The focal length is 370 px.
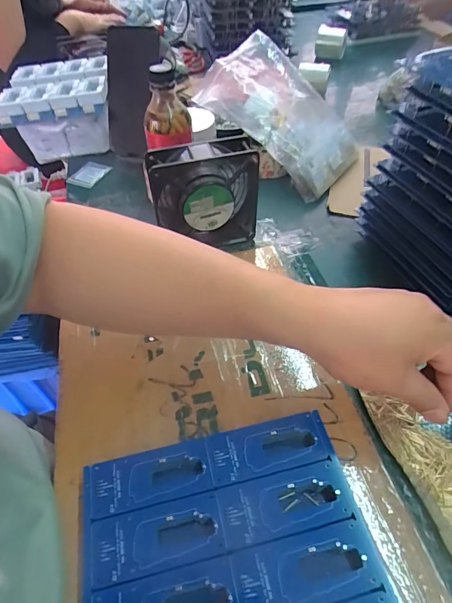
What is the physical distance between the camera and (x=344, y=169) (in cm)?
56.2

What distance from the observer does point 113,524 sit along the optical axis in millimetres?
255

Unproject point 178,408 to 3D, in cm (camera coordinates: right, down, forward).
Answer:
(-4.3, 9.7, 33.1)

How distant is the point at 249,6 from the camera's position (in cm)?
80.5

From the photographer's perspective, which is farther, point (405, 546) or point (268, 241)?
point (268, 241)

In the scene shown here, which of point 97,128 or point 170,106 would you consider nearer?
point 170,106

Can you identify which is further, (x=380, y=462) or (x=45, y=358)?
(x=45, y=358)

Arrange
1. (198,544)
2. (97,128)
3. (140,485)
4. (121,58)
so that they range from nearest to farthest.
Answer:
(198,544), (140,485), (121,58), (97,128)

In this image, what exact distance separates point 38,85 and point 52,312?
485mm

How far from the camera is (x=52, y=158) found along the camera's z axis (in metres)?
0.647

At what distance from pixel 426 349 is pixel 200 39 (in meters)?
1.047

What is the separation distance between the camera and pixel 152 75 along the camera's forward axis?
0.434 m

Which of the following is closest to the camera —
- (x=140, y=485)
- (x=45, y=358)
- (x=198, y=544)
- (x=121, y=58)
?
(x=198, y=544)

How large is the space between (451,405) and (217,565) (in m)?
0.195

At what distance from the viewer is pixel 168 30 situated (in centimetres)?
113.6

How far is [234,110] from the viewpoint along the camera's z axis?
1.868 feet

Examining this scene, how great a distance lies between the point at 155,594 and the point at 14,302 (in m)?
0.219

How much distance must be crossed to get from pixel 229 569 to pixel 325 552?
64 millimetres

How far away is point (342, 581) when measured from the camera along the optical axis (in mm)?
229

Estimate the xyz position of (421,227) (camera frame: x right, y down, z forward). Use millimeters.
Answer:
(203, -77, 388)

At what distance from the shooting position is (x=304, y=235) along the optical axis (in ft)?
1.609

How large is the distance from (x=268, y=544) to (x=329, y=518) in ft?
0.151

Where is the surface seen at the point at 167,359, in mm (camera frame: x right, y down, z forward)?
(-58, 58, 366)
